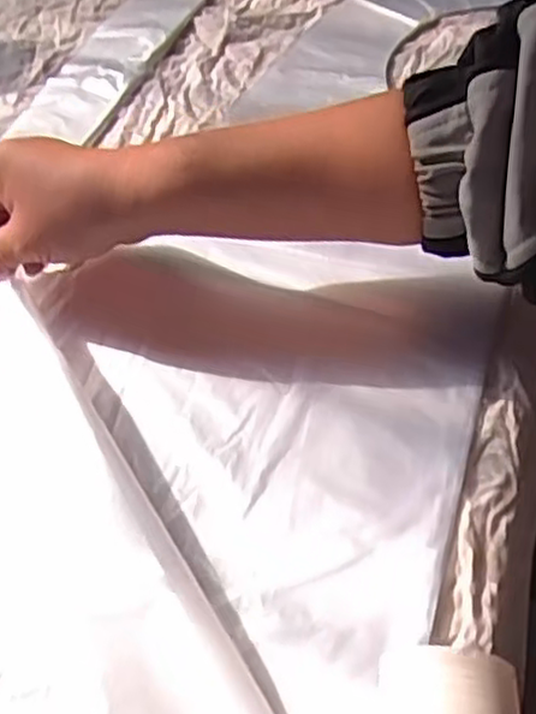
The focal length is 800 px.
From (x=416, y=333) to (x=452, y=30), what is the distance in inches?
10.89

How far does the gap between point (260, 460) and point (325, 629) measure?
0.259 ft

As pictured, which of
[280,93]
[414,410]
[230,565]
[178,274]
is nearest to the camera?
[230,565]

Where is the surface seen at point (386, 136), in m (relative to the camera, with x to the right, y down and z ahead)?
(0.049, -0.093, 0.330)

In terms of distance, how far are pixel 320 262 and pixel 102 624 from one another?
21.5 cm

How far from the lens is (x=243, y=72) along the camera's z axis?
548 mm

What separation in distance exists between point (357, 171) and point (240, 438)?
130 millimetres

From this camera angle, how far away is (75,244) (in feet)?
1.215

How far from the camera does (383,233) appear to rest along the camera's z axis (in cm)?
36.4

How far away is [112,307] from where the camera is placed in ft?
1.379

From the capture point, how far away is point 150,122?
51.8 cm

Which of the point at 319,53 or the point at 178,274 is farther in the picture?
the point at 319,53

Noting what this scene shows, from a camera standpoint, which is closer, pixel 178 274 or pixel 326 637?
pixel 326 637

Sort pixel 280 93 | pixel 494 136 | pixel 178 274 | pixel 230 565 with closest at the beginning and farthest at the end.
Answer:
pixel 494 136 → pixel 230 565 → pixel 178 274 → pixel 280 93

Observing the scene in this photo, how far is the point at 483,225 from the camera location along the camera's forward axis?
31.7 centimetres

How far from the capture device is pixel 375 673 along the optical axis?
11.87 inches

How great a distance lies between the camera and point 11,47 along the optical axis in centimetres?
57.8

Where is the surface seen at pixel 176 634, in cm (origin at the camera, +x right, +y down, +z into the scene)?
(-3.4, 10.1, 29.9)

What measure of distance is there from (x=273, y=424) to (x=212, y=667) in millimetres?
113

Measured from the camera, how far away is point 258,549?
1.096ft

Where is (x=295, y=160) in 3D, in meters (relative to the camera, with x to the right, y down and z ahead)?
(0.012, -0.085, 0.340)

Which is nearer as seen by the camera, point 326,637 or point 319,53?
point 326,637

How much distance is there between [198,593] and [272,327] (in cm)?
14.9
